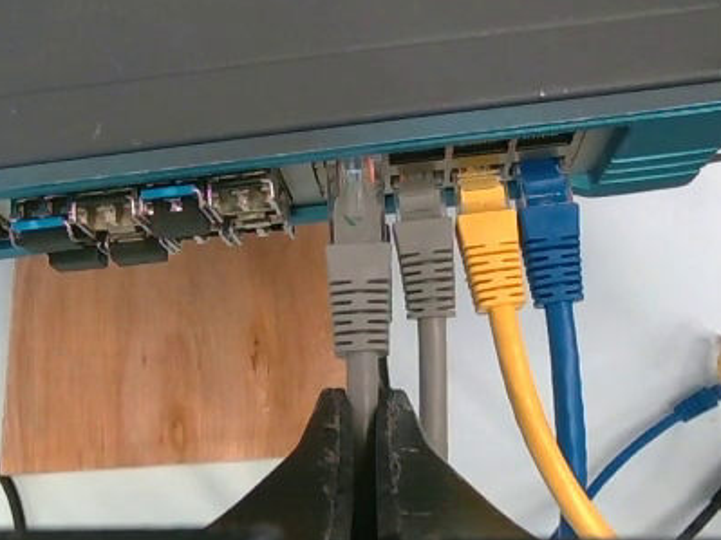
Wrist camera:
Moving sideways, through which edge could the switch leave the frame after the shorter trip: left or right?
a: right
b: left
b
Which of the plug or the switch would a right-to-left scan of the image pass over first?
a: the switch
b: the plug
b
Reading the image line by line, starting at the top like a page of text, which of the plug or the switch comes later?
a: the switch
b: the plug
b
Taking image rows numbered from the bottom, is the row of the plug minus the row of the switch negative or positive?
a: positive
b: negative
b
